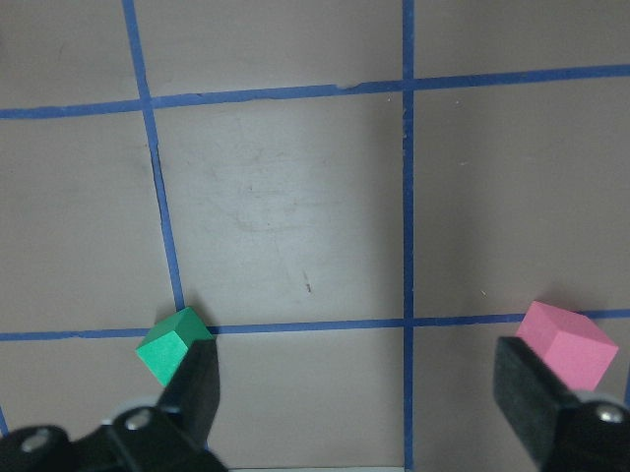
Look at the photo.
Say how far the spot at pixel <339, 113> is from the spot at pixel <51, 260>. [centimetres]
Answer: Estimated: 34 cm.
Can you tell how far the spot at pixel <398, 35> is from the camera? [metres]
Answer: Looks like 0.40 m.
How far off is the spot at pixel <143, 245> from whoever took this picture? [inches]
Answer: Around 19 in.
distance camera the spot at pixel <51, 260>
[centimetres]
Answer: Approximately 48 cm.
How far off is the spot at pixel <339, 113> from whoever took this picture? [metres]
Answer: I'd say 0.42 m.
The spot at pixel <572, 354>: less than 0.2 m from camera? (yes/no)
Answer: No.
